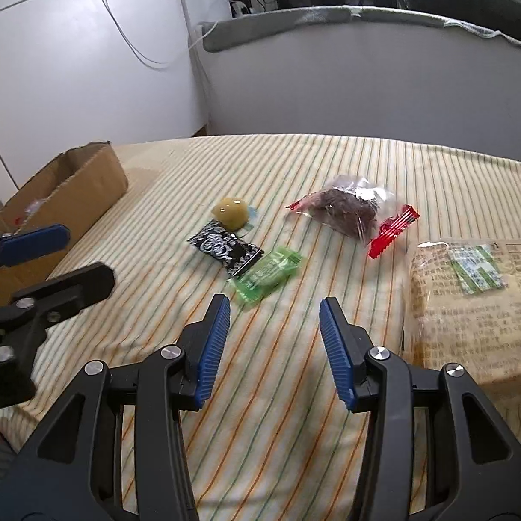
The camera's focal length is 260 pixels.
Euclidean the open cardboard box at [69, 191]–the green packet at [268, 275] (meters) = 0.210
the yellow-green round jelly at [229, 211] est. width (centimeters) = 2.7
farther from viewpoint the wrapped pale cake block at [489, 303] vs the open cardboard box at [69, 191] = open cardboard box
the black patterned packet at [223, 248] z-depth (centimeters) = 17.6
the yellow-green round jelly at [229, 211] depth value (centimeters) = 19.7
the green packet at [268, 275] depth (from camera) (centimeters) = 16.5
